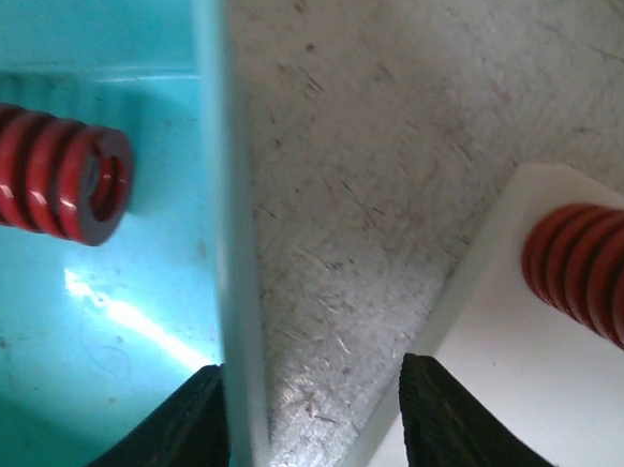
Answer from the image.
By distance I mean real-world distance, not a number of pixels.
How far is the spot at pixel (229,381) located from the spot at pixel (99,242)? Tell me briefly.
Answer:
Best guess: 4.8cm.
When you look at this picture and think about how far things are from the camera, which would you say is nearer, the spot at pixel (99,242) or the spot at pixel (292,212)? Answer in a sentence.
Answer:
That would be the spot at pixel (99,242).
What's the length of the vector from the spot at pixel (45,446) to the spot at pixel (308,25)? Tell me briefly.
Answer:
About 15.5cm, straight-line.
Distance between the spot at pixel (535,222) and the spot at pixel (292,212) please
Tell me briefly.
Answer:
6.8cm or so.
The spot at pixel (229,381) nearer to the lens than the spot at pixel (403,196)? (yes/no)
Answer:
Yes.
Are the camera and the spot at pixel (45,446) less than 11cm apart? (yes/no)
Answer:
No.
